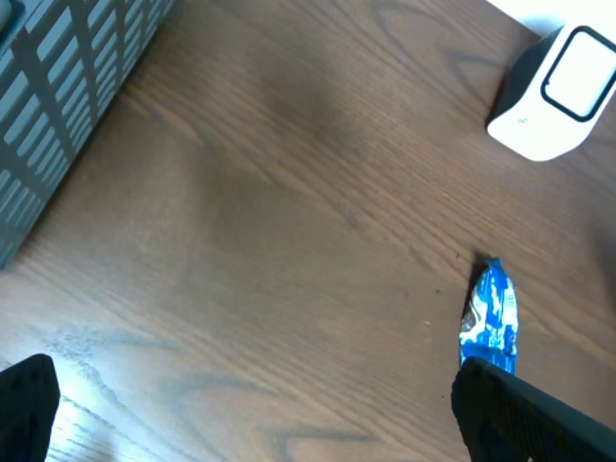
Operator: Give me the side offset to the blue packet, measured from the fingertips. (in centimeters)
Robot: right: 25.2 centimeters
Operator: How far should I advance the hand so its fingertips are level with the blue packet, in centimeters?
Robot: approximately 27.9 centimeters
